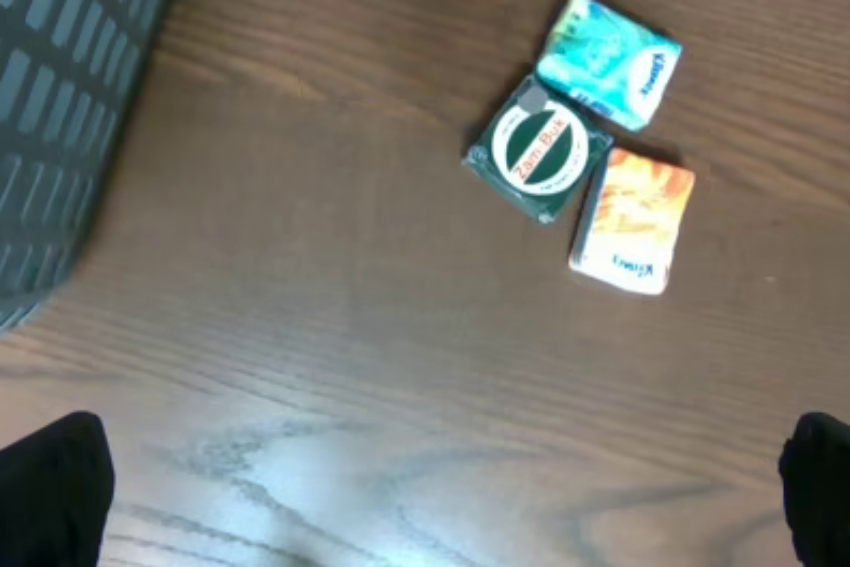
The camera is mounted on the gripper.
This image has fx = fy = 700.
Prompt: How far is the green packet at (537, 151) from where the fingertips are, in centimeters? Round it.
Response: 32 centimeters

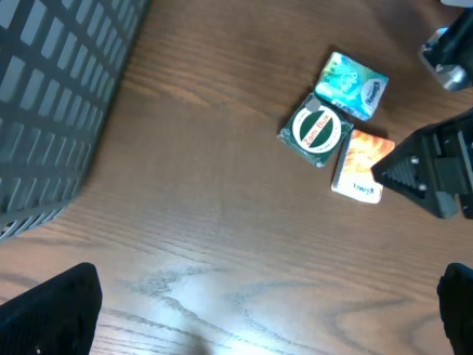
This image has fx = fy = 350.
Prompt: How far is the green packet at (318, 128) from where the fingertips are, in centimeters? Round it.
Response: 32 centimeters

